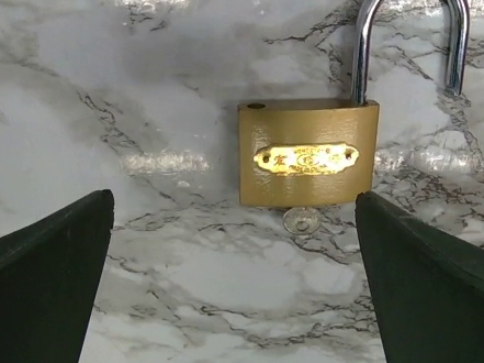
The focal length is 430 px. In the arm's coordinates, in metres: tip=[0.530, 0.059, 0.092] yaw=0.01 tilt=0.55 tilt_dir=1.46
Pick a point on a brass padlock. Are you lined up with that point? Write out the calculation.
Brass padlock: pixel (306, 150)
Where the gripper would land: (229, 137)
Error right in the image ≈ 0.036 m
Error up in the image ≈ -0.002 m
Image right, in the arm's axes = (cos(yaw), sin(yaw)) = (cos(0.01), sin(0.01)) = (1.000, 0.010)
Image up, in the arm's axes = (-sin(yaw), cos(yaw)) = (-0.010, 1.000)
Move = error right × image right + error up × image up = 0.036 × (1.000, 0.010) + (-0.002) × (-0.010, 1.000) = (0.036, -0.002) m
New position = tip + move = (0.530, 0.059) + (0.036, -0.002) = (0.566, 0.057) m
Distance to move = √(0.036² + (-0.002)²) = 0.036 m
Lined up (within 0.02 m)? 0.036 ≥ 0.02, so no
